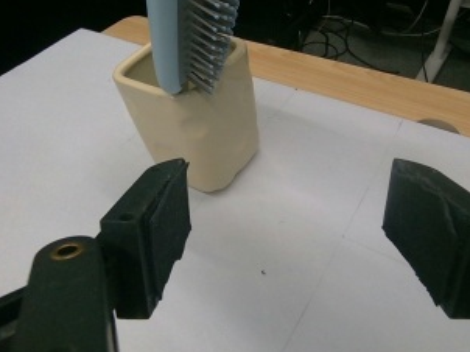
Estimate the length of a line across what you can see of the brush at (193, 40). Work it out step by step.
Physical span: about 4.1 cm
Endpoints: (153, 40), (229, 40)
Span in the image = 229 - 153 = 76 px
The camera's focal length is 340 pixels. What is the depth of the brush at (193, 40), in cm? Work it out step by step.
Depth = focal length * physical span / span in the image = 340 * 4.1 / 76 = 18.3 cm
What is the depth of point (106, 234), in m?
0.070
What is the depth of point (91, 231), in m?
0.286
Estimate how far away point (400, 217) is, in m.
0.095
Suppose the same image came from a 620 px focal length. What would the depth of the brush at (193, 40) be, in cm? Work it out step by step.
Depth = focal length * physical span / span in the image = 620 * 4.1 / 76 = 33.4 cm
